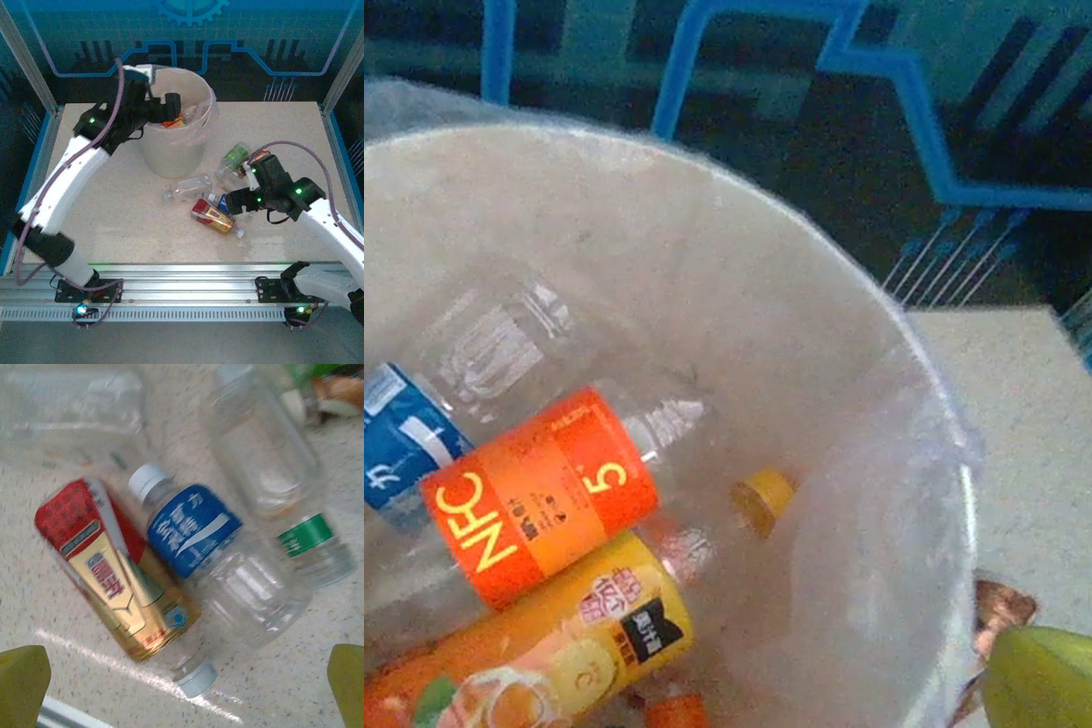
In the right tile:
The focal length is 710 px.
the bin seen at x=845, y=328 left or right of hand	Right
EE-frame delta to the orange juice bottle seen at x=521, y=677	Left by 4.2 cm, down by 13.5 cm, forward by 11.6 cm
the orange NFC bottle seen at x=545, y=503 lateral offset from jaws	Left by 3.3 cm
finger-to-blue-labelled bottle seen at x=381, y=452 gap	21.4 cm
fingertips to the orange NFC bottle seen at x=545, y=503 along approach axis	14.3 cm
